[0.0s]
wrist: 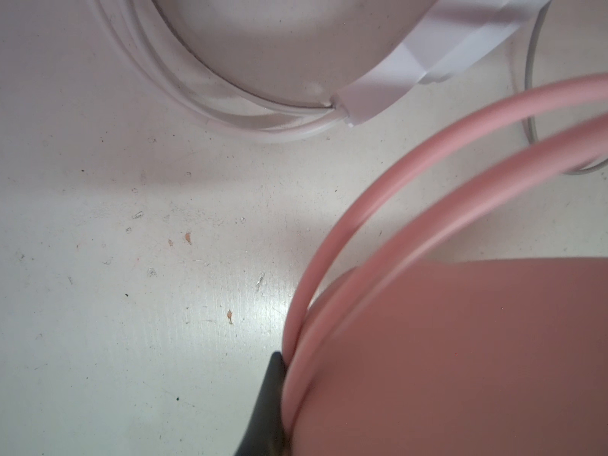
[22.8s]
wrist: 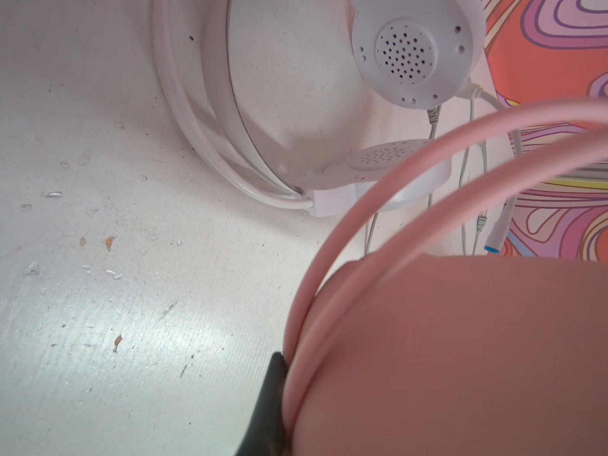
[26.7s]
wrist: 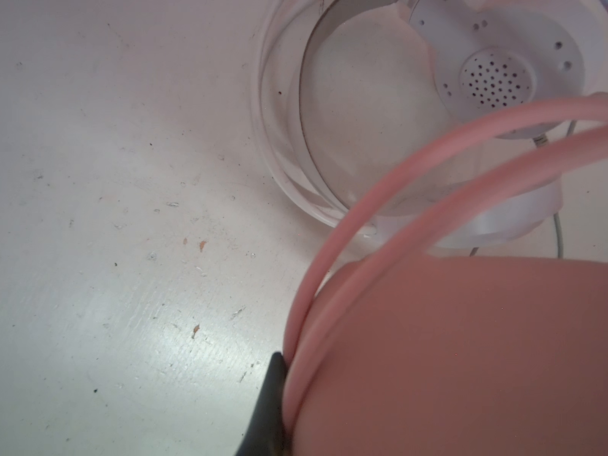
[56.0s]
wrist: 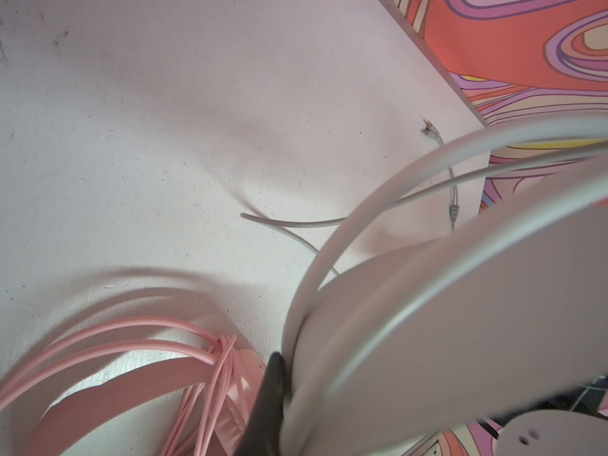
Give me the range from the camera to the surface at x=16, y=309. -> 15.1 centimeters
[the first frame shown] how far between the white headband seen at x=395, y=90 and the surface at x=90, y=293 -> 22.4 centimeters
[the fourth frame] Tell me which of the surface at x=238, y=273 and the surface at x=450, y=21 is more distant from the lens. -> the surface at x=450, y=21
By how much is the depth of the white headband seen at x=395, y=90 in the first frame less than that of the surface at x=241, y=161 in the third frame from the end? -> 6.8 centimeters
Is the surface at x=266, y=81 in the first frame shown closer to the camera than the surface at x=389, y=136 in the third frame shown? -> yep
